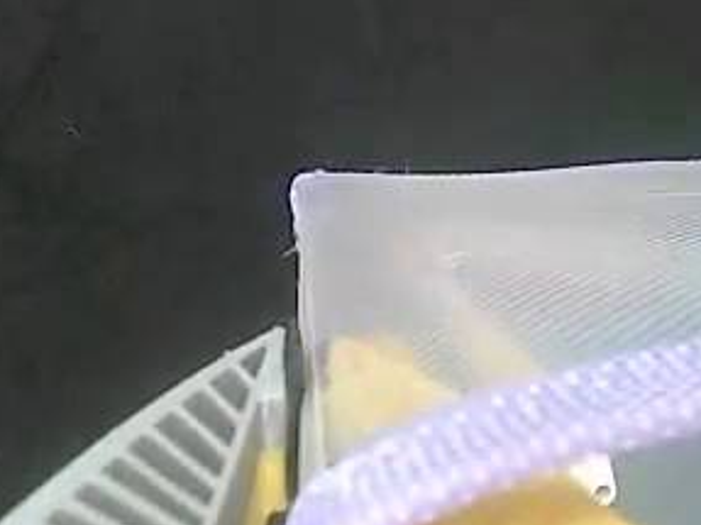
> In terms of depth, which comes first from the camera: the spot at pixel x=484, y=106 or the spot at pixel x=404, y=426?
The spot at pixel x=404, y=426.
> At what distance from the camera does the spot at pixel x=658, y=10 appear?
25.3 cm.
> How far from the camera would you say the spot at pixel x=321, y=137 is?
24.9 cm.
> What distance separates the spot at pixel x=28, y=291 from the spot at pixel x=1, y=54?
5.1 cm.
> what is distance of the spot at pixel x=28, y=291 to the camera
24.7 cm.
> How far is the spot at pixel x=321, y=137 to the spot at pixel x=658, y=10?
8.5 cm.
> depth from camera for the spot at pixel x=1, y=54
24.0 cm.
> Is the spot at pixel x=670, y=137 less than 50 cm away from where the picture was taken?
Yes.
